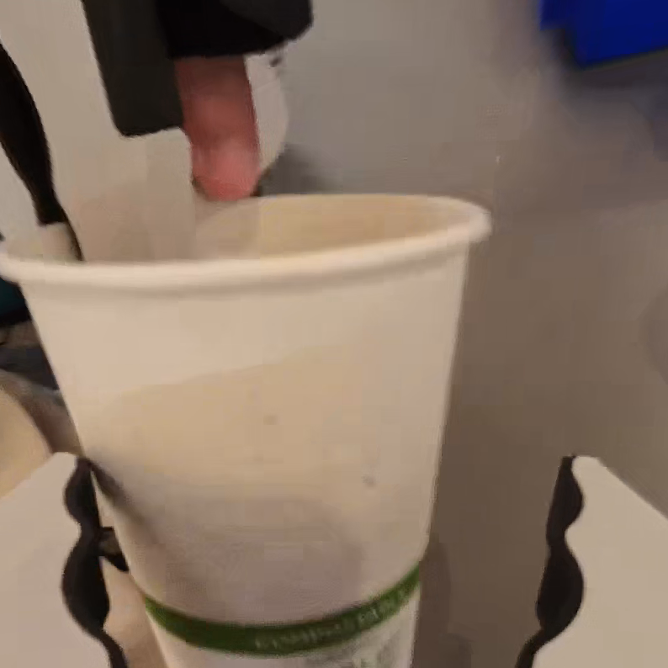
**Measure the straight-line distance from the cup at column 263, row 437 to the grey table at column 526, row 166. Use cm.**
It comes to 27.5 centimeters.

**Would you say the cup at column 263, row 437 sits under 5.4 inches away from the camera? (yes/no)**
Yes

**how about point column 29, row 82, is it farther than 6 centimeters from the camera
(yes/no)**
Yes

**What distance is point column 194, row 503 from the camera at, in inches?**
Approximately 4.4 inches.

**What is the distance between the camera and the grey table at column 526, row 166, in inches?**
The camera is 13.7 inches from the grey table at column 526, row 166.

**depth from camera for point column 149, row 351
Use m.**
Roughly 0.101 meters.

